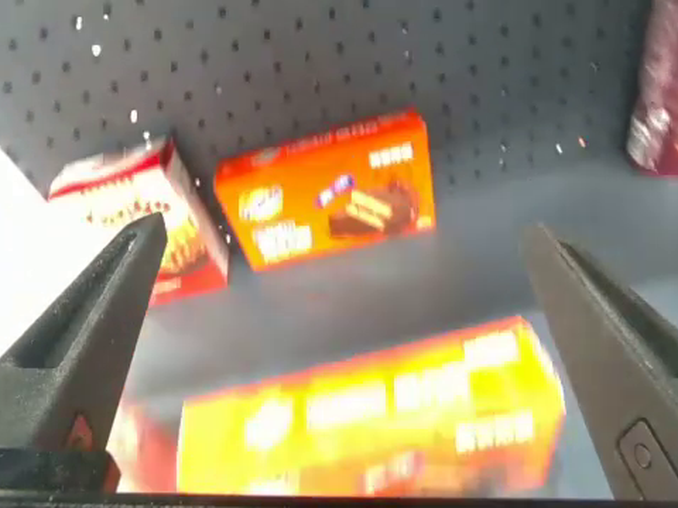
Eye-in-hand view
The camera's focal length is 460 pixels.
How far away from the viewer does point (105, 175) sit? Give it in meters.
0.348 metres
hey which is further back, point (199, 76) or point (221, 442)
point (199, 76)
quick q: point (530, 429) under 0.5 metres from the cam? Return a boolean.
true
